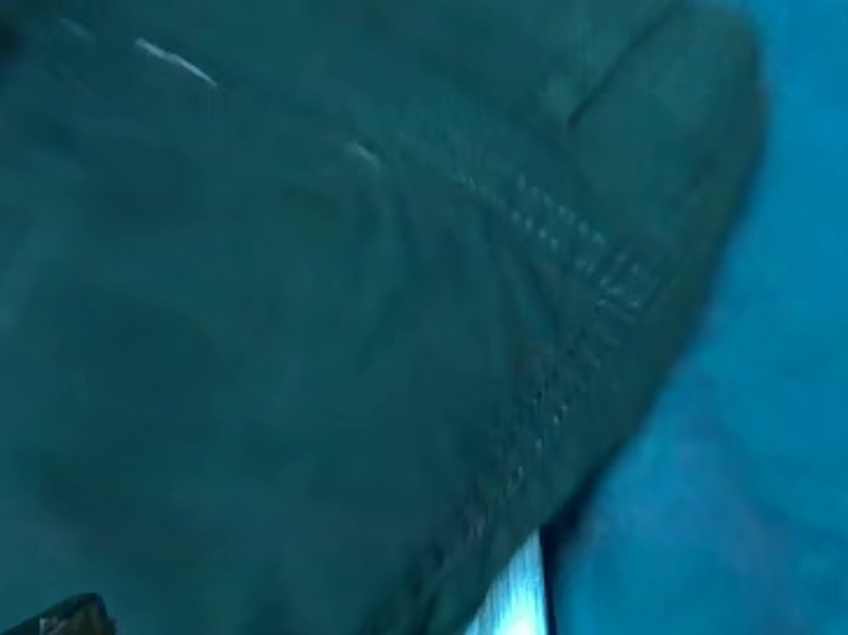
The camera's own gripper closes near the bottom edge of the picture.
- forward TCP travel left to the dark blue garment @ (x=725, y=554): 7 cm.
- L/R of the dark blue garment @ (x=725, y=554) w.r.t. gripper: Right.
